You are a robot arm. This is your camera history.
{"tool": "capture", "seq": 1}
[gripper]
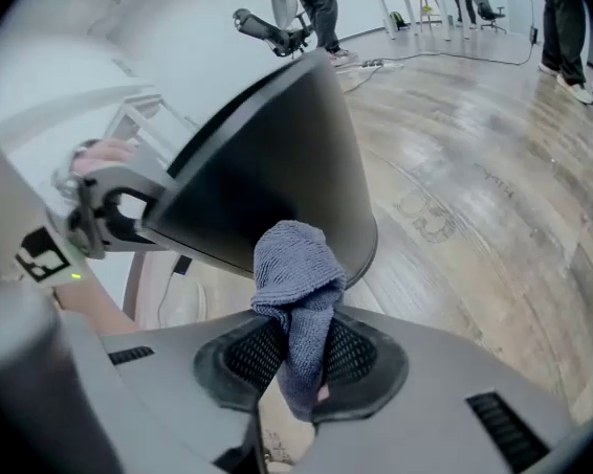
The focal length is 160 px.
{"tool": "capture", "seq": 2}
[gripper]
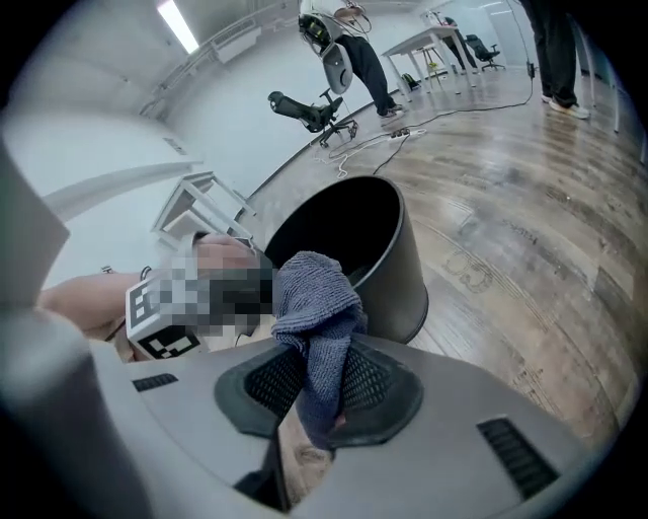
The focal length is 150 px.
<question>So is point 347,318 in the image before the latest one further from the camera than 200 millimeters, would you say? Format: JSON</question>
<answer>{"answer": false}</answer>
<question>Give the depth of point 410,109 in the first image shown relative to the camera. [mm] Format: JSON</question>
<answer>{"answer_mm": 327}</answer>
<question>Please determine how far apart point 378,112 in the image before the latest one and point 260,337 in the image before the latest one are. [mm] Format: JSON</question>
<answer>{"answer_mm": 611}</answer>
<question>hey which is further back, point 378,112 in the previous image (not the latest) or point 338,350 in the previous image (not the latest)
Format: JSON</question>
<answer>{"answer": "point 378,112 in the previous image (not the latest)"}</answer>
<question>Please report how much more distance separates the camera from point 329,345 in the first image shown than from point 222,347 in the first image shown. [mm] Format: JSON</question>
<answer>{"answer_mm": 36}</answer>
